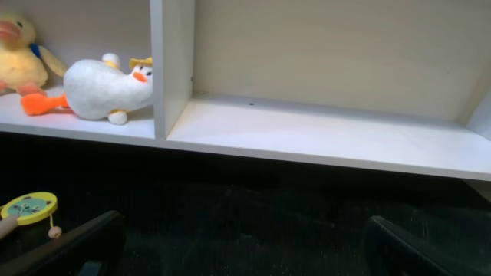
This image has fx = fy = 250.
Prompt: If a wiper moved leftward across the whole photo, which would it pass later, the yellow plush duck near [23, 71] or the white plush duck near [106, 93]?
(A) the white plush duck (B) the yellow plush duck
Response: (B)

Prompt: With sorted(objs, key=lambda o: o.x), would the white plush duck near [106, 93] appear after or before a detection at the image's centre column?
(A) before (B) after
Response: (A)

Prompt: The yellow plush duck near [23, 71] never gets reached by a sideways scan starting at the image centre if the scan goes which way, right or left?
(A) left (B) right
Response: (B)

